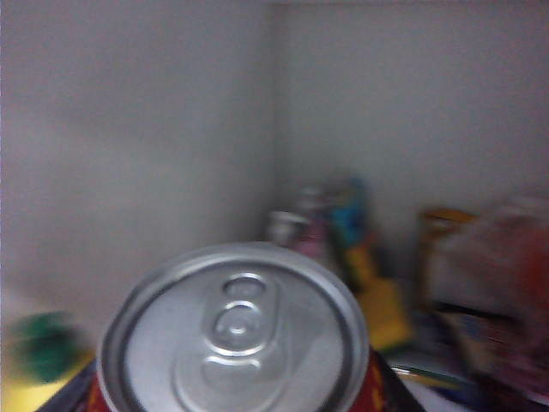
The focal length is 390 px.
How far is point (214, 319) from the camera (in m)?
0.087
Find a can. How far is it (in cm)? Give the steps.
Pixel: (238, 326)
Endpoints: (109, 327), (365, 327)
Size in pixels = 365 - 109 = 256 px
Actual size ≈ 5.6 cm
Distance from the camera = focal length * actual size / size in pixels = 390 * 5.6 / 256 = 8.5 cm
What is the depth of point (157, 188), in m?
0.315
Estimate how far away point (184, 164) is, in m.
0.349
